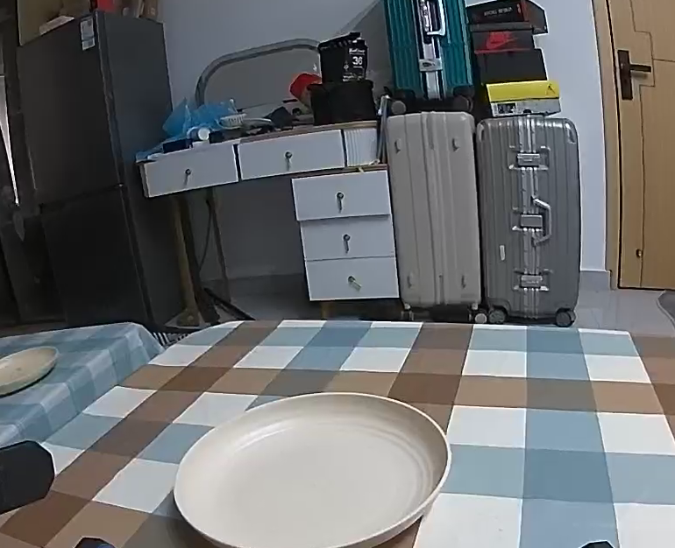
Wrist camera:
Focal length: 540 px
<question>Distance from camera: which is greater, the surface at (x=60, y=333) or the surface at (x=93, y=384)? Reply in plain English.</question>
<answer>Comparing how far the surface at (x=60, y=333) and the surface at (x=93, y=384) are from the camera, the farther is the surface at (x=60, y=333).</answer>
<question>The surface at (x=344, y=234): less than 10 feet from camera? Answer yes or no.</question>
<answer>Yes.</answer>
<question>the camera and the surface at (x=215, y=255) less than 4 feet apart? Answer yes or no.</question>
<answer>No.</answer>
